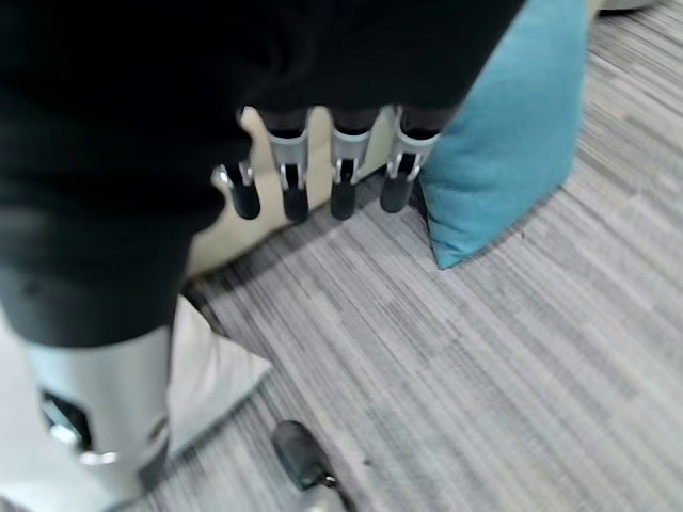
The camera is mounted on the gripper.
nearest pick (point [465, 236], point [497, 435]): Point [497, 435].
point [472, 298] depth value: 64.5 cm.
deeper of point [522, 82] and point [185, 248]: Point [522, 82].
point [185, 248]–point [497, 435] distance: 62.6 cm.
